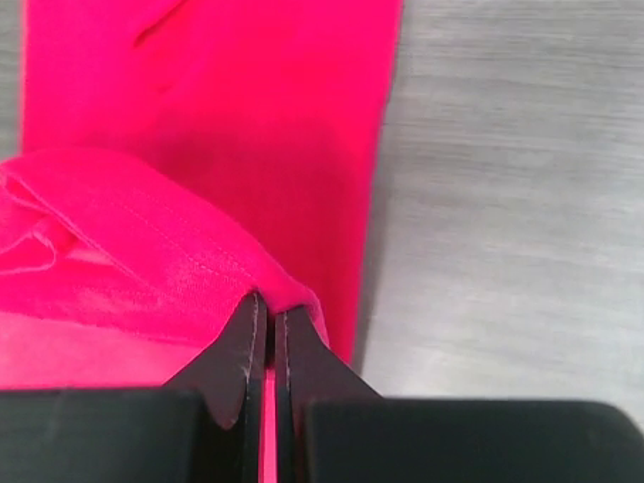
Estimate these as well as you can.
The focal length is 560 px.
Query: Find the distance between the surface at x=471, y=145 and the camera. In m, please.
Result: 0.236 meters
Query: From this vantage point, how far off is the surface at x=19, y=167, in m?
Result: 0.171 meters
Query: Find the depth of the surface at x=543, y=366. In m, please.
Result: 0.243 meters
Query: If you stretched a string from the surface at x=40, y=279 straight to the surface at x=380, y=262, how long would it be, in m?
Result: 0.141 meters
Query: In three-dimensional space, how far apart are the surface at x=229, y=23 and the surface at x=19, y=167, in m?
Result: 0.121 meters
